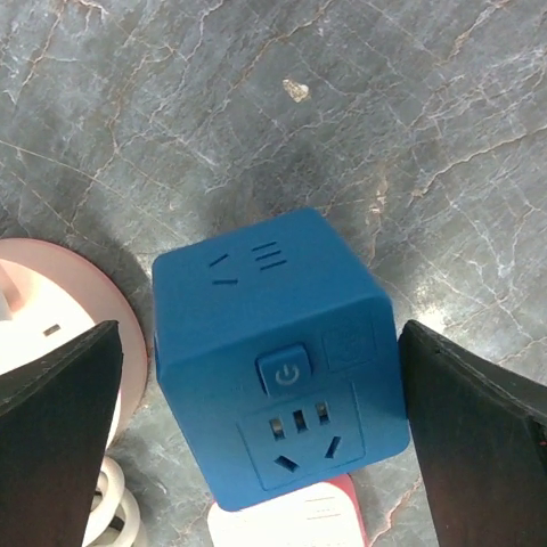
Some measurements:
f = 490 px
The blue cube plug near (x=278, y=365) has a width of two inches.
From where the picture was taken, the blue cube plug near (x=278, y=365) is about five inches away.
